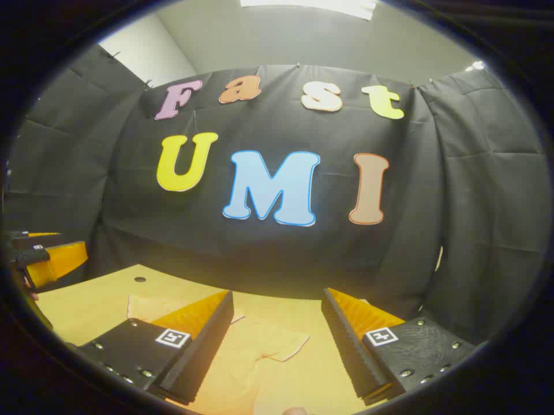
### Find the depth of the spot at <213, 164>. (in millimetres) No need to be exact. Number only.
709

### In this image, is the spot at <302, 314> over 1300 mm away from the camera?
no

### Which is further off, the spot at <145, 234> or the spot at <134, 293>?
spot at <145, 234>

